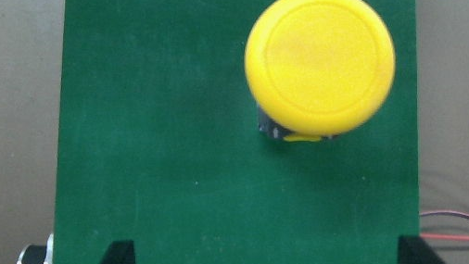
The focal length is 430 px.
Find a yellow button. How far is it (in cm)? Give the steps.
Location: (319, 59)
Endpoints: (252, 93), (387, 30)
Size in pixels = sqrt((387 - 252)^2 + (93 - 30)^2) = 149 px
Real size: about 4.6 cm
Distance = focal length * real size / size in pixels = 430 * 4.6 / 149 = 13.3 cm
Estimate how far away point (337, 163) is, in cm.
17.7
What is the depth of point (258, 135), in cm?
17.7
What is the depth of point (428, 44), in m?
0.257
